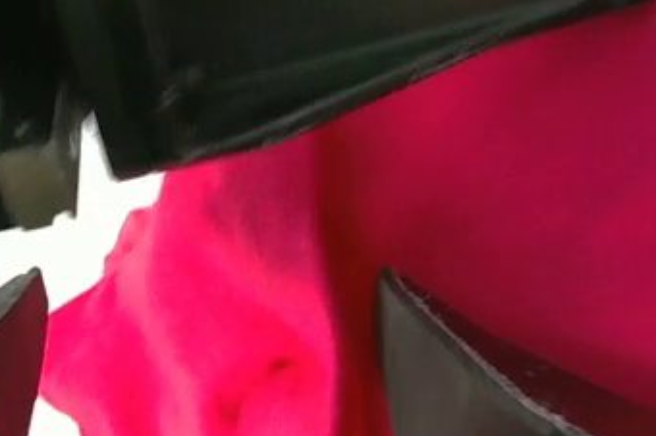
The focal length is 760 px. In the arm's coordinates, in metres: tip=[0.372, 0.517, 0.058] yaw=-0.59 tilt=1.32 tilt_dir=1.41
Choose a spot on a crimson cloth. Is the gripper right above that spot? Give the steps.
Crimson cloth: pixel (242, 396)
Spot straight below the gripper: (292, 294)
Error right in the image ≈ -0.030 m
Error up in the image ≈ -0.022 m
Image right, in the arm's axes = (cos(yaw), sin(yaw)) = (cos(-0.59), sin(-0.59)) = (0.831, -0.556)
Image up, in the arm's axes = (-sin(yaw), cos(yaw)) = (0.556, 0.831)
Move = error right × image right + error up × image up = -0.030 × (0.831, -0.556) + (-0.022) × (0.556, 0.831) = (-0.037, -0.002) m
New position = tip + move = (0.372, 0.517) + (-0.037, -0.002) = (0.335, 0.515) m
Distance to move = √((-0.037)² + (-0.002)²) = 0.037 m
Lined up (within 0.02 m)? 0.037 ≥ 0.02, so no
